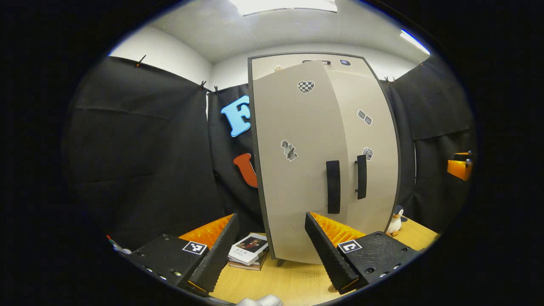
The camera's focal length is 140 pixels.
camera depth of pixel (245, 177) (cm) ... 104
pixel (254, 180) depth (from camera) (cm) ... 104
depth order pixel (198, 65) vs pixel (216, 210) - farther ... pixel (198, 65)
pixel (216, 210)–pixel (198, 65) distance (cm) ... 193
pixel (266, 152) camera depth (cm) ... 40
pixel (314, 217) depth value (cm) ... 14
